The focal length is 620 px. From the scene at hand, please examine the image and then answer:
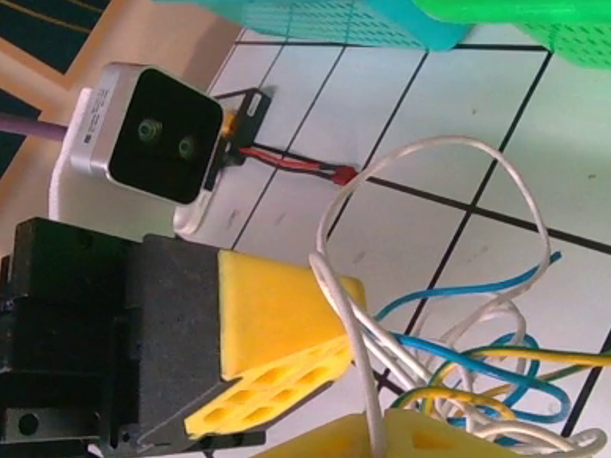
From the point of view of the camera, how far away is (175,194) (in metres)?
0.232

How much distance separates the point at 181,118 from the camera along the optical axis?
22.7 centimetres

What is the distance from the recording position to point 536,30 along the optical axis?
266 millimetres

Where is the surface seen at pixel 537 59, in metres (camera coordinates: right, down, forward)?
(0.128, -0.094, 0.330)

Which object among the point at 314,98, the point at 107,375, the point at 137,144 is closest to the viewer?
the point at 107,375

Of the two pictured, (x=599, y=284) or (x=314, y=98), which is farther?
(x=314, y=98)

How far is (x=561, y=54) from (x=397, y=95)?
0.451 feet

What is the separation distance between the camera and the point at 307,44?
538 millimetres

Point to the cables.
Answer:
[488,373]

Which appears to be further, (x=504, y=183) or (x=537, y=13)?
(x=504, y=183)

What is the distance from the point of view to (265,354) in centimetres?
16.0

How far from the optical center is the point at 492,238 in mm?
303

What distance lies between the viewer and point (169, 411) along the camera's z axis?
0.547 ft

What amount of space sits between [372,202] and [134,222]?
18.3 centimetres

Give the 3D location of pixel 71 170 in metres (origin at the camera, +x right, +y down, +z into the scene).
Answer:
(-0.079, -0.020, 0.218)

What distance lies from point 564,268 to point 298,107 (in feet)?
0.945

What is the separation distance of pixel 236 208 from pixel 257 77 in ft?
0.483

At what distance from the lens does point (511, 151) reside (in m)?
0.317
